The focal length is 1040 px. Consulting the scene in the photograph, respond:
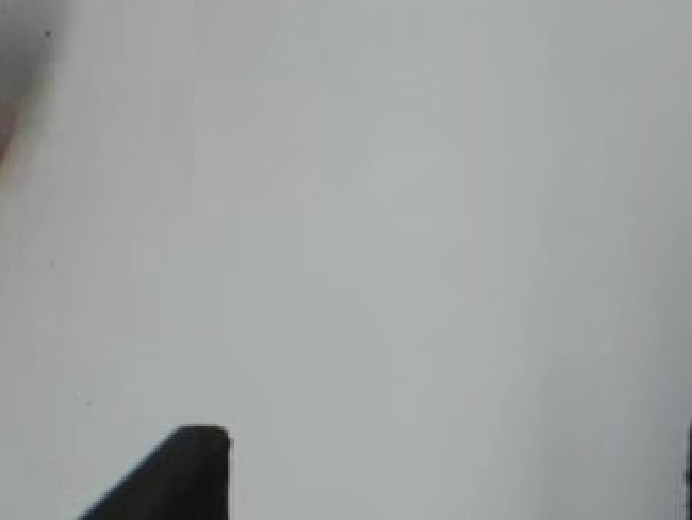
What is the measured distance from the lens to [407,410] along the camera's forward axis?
396 millimetres

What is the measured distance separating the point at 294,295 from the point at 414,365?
59 mm

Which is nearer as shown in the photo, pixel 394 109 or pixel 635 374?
pixel 635 374

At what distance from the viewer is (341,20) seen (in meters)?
0.486

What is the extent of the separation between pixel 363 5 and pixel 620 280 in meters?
0.182

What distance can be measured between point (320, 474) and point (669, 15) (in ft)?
0.813

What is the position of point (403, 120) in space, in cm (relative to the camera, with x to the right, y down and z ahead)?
(2.5, -6.0, 45.4)

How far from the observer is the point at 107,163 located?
0.477 metres

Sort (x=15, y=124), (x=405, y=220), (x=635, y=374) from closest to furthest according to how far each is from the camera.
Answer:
(x=635, y=374) < (x=405, y=220) < (x=15, y=124)

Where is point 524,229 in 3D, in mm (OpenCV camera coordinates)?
(72, -13, 418)

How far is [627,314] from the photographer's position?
39.3 cm

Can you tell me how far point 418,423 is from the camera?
393 mm

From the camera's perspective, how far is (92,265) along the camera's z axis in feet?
1.492

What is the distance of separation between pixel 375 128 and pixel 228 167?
66 mm

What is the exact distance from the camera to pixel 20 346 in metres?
0.444

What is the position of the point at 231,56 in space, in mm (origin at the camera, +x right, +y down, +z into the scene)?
(-52, -93, 490)

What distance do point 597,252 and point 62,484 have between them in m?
0.224

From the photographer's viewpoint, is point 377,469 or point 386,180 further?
point 386,180

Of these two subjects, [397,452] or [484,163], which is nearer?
[397,452]

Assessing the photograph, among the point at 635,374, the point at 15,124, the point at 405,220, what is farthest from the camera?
the point at 15,124

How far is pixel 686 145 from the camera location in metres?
0.420

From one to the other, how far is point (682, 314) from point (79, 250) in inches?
9.88

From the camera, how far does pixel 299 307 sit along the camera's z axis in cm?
42.4
